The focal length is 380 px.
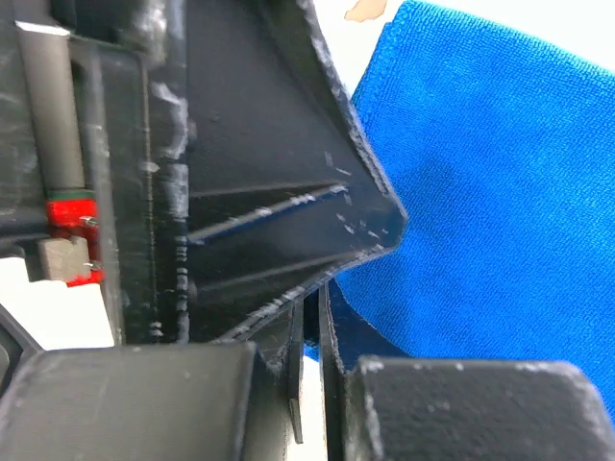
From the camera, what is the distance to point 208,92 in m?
0.064

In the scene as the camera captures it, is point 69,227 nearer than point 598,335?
Yes

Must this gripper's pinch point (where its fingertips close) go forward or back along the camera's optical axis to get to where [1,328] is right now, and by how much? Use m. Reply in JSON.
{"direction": "forward", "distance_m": 0.126}

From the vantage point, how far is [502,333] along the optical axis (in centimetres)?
14.9

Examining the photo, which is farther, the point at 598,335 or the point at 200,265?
the point at 598,335

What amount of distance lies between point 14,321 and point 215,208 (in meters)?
0.297

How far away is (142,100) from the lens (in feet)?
0.161

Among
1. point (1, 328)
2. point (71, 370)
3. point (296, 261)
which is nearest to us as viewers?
point (71, 370)

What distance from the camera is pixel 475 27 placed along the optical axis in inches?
5.27

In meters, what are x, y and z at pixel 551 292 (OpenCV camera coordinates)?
(0.089, 0.021, 0.141)

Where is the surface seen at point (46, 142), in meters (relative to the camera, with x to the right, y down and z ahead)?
(-0.048, -0.017, 0.067)

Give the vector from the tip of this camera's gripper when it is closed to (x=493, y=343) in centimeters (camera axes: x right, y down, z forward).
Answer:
(7.3, 2.5, 0.1)

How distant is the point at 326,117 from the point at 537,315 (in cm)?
11.9

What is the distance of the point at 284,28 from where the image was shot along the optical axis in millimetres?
65

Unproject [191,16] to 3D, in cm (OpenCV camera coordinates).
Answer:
(-1.9, -3.4, 5.8)

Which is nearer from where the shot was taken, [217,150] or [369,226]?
[217,150]

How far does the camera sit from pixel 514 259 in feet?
0.472

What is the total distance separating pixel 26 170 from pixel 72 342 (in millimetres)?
243

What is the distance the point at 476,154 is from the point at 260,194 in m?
0.098

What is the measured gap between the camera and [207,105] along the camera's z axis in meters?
0.065

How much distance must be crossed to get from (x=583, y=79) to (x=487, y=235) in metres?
0.062

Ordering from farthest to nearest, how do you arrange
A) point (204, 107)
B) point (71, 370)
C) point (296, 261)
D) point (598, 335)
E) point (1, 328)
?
point (1, 328)
point (598, 335)
point (296, 261)
point (204, 107)
point (71, 370)

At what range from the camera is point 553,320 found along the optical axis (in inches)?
5.61

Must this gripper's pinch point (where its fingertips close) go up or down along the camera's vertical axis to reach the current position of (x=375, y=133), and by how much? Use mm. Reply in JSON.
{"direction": "up", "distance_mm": 59}

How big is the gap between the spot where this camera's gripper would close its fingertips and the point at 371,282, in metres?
0.026

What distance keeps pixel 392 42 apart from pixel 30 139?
12.3 cm

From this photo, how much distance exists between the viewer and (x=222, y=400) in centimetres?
3.2
